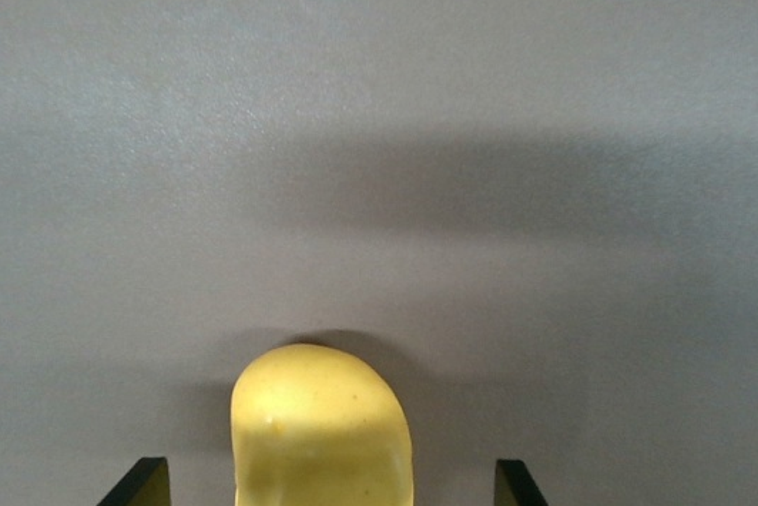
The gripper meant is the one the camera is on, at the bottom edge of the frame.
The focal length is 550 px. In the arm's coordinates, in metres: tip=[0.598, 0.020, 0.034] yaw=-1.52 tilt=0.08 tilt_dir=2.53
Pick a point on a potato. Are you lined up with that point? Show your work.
Potato: at (322, 473)
Where the gripper would land: (332, 495)
Error right in the picture ≈ 0.000 m
Error up in the picture ≈ 0.013 m
Picture right, in the arm's axes = (cos(yaw), sin(yaw)) = (cos(-1.52), sin(-1.52)) = (0.051, -0.999)
Picture up, in the arm's axes = (-sin(yaw), cos(yaw)) = (0.999, 0.051)
Move = error right * picture right + error up * picture up = 0.000 * (0.051, -0.999) + 0.013 * (0.999, 0.051) = (0.013, 0.001) m
Goal = tip + move = (0.598, 0.020) + (0.013, 0.001) = (0.611, 0.021) m
Length of the move = sqrt(0.013^2 + 0.001^2) = 0.013 m
Lined up (within 0.02 m)? 0.013 < 0.02, so yes
